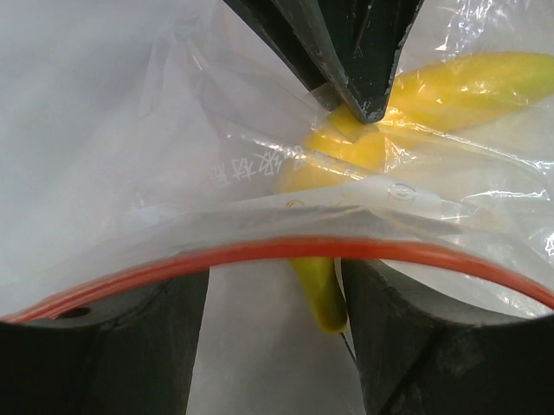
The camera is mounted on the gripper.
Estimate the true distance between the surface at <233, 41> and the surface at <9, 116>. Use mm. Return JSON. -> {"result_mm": 180}
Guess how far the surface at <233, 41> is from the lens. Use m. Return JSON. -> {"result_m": 0.238}
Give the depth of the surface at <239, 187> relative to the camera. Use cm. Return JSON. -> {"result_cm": 18.6}
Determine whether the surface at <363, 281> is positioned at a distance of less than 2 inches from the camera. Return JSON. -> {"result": false}
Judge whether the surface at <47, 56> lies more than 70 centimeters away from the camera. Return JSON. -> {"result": false}
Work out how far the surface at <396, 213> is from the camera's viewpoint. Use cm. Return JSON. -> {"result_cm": 16.0}
